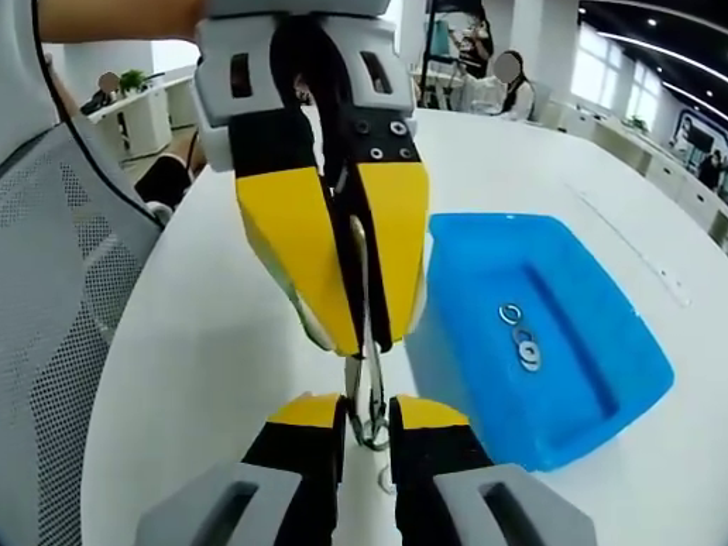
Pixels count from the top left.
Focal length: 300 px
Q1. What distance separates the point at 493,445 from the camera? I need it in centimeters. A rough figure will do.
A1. About 12 cm

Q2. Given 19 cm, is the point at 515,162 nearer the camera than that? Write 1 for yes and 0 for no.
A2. 0

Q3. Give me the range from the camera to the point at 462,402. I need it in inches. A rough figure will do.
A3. About 6 in

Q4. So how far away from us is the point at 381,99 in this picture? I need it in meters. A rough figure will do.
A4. About 0.09 m

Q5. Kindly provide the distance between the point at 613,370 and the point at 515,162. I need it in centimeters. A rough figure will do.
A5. About 42 cm

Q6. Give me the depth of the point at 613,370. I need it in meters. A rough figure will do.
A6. About 0.14 m

